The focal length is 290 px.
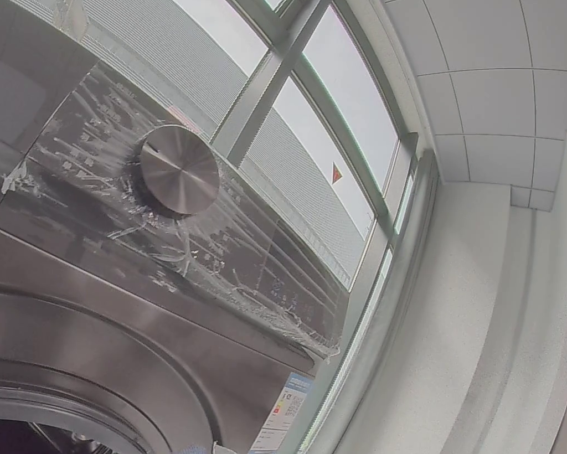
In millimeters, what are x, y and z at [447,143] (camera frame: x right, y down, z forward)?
(1452, -772, 2502)

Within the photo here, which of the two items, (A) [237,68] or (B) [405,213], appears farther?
(B) [405,213]

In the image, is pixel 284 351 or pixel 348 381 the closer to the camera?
pixel 284 351

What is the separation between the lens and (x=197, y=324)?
198 millimetres

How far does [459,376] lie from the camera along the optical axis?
6.291 ft

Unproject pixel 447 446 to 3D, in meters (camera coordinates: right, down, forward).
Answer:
(1.399, 1.547, 1.742)

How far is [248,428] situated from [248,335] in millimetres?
115

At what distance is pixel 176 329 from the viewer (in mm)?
184

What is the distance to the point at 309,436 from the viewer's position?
68.69 inches

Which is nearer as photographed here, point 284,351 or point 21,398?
point 21,398

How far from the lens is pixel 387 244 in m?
2.35

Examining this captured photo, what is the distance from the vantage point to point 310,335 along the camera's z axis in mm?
296

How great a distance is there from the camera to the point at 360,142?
2046 millimetres

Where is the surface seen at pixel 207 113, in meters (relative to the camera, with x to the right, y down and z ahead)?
(-0.287, -0.476, 1.156)

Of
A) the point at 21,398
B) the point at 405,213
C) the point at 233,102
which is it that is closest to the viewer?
the point at 21,398

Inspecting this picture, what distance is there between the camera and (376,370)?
205.6cm

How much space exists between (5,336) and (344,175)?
6.316ft

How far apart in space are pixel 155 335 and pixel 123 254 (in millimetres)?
63

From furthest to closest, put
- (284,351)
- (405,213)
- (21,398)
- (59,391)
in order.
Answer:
(405,213), (284,351), (59,391), (21,398)

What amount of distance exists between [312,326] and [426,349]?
2.29 meters

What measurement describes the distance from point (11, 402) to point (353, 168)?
202.4cm

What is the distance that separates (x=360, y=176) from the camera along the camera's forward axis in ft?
6.63

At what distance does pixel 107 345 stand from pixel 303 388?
9.97 inches
